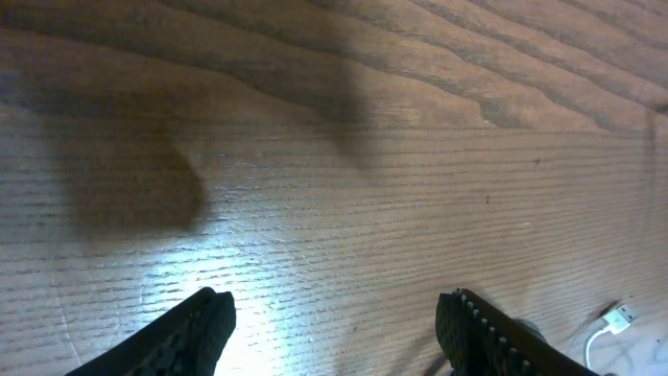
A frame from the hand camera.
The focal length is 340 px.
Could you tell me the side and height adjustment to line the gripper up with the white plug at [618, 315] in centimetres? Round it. 23 centimetres to the right and 14 centimetres down
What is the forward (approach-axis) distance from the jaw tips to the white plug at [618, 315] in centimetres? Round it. 13 centimetres
